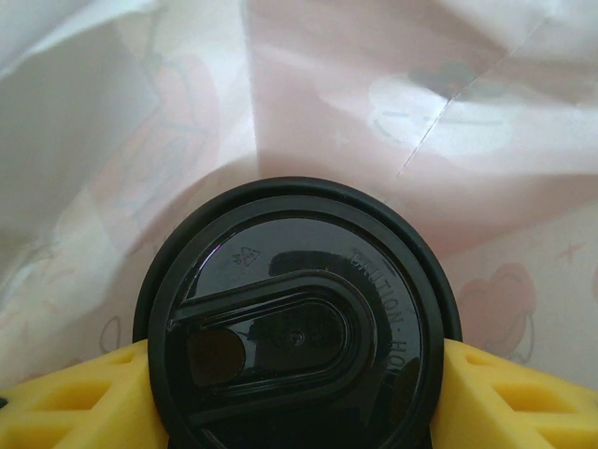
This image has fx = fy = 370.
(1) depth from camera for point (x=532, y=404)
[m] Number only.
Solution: 0.069
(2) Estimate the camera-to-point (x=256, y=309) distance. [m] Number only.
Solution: 0.086
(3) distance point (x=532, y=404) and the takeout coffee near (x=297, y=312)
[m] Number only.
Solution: 0.050
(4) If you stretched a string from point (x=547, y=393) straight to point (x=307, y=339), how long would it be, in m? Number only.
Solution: 0.048
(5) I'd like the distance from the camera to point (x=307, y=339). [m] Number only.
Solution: 0.086
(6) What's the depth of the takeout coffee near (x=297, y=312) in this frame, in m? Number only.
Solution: 0.087
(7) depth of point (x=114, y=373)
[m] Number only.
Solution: 0.074
